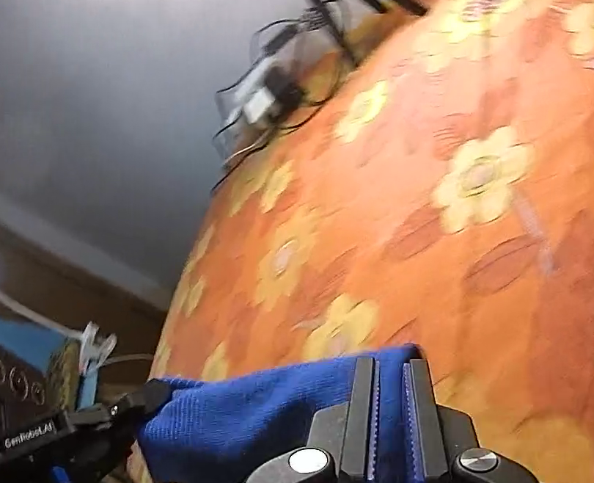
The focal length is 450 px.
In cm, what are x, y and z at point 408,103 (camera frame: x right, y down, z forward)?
(8.7, -11.3, 34.8)

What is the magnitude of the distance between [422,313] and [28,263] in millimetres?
1871

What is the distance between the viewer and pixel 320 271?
338 millimetres

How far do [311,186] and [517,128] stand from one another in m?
0.23

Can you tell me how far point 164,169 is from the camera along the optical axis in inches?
43.89

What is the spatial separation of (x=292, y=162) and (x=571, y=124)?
355 millimetres

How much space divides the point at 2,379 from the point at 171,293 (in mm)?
1783

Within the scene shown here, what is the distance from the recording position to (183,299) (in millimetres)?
678

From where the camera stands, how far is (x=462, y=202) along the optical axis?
0.780 feet

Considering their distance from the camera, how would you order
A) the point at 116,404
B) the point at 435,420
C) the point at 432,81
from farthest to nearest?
1. the point at 432,81
2. the point at 116,404
3. the point at 435,420

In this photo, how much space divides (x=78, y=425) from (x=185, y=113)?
2.521ft

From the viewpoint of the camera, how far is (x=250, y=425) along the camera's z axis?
204mm

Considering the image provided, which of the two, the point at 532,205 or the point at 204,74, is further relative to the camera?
the point at 204,74

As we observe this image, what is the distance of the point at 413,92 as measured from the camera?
0.35m

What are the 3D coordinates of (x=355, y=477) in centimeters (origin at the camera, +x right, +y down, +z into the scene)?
(0.9, 4.3, 7.5)

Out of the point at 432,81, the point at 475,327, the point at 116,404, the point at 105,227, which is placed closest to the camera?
the point at 475,327

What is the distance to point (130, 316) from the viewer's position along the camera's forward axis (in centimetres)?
185.0

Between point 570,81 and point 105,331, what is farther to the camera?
point 105,331

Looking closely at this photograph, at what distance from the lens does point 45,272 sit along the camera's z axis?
1.70 metres

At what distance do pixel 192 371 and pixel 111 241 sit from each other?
1.34 metres

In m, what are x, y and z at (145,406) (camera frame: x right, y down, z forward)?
(-0.097, 0.098, 0.256)

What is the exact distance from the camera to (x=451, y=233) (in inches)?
9.20

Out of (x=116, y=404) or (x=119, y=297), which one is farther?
(x=119, y=297)
